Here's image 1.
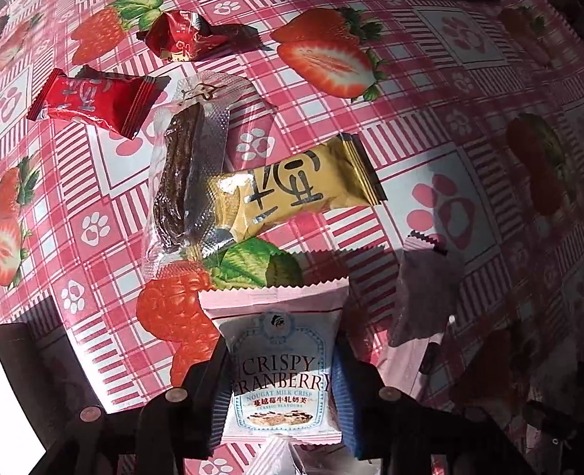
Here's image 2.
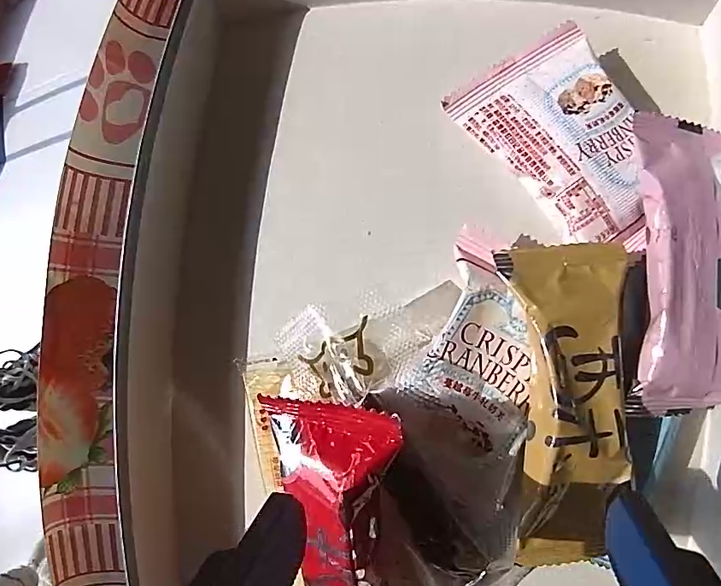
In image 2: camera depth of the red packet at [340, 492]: 0.134 m
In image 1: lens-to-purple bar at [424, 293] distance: 0.161 m
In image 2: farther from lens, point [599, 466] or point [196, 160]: Point [196, 160]
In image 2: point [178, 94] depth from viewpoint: 0.197 m
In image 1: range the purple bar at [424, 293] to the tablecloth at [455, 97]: 0.141 m
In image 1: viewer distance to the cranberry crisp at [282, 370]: 0.096 m
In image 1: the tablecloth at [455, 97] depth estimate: 0.172 m
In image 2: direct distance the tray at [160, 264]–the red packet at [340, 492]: 0.118 m
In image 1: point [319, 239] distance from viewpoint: 0.165 m
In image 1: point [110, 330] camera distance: 0.156 m
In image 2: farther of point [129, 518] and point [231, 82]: Point [231, 82]
